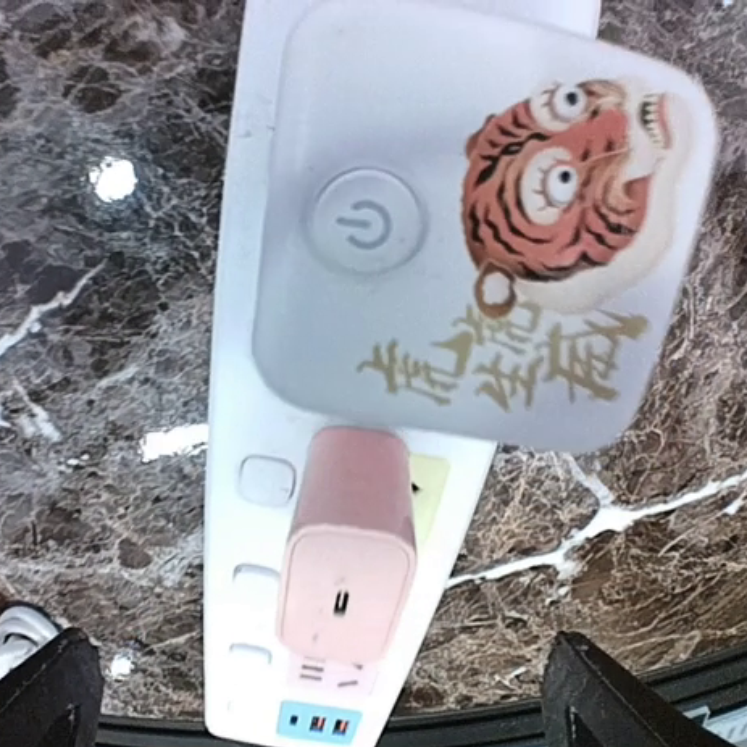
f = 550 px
Would the long white power strip need a longer hook than the pink plug to pull it in to the camera? Answer: yes
Advising a photographer using on-camera flash on two matching objects: which risks being underexposed, the pink plug or the long white power strip? Answer: the long white power strip
